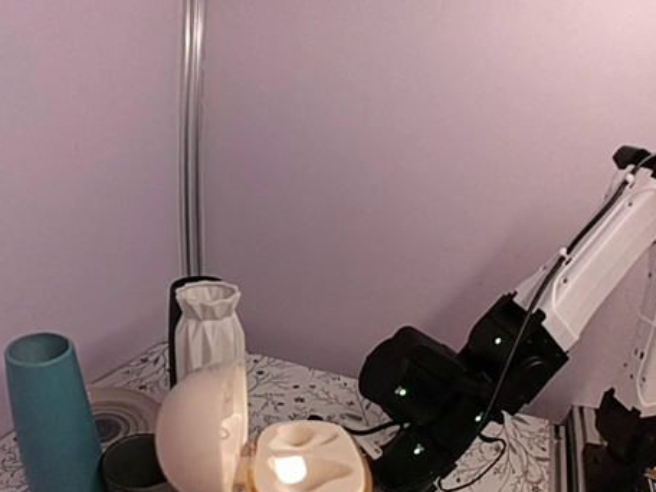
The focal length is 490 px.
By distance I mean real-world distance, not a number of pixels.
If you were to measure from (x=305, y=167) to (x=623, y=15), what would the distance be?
567 millimetres

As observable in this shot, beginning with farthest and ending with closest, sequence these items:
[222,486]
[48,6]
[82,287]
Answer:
1. [82,287]
2. [48,6]
3. [222,486]

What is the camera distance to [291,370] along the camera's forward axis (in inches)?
32.57

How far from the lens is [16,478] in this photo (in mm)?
481

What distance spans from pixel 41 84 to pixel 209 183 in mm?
390

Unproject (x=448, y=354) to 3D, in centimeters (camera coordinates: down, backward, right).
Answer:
(8.9, -39.3, 10.0)

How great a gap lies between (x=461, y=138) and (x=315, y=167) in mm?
245

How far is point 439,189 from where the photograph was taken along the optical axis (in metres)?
0.743

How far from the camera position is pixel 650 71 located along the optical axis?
576 millimetres

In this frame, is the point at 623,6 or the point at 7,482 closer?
the point at 7,482

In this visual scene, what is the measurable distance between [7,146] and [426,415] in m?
0.583

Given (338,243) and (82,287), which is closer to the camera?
(82,287)

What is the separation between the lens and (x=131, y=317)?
0.809m

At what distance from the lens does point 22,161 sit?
559 millimetres

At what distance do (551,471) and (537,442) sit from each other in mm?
68

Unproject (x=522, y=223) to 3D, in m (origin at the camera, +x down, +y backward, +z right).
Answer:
(-0.036, -0.704, 0.295)

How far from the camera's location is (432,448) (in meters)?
0.400

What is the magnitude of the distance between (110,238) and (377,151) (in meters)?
0.451

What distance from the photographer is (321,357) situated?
89.1cm

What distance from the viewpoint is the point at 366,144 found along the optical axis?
0.771 m

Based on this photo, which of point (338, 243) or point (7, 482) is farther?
point (338, 243)

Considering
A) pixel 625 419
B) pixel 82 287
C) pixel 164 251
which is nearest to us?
pixel 625 419

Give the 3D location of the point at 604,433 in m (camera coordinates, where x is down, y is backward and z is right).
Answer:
(0.219, -0.493, 0.333)
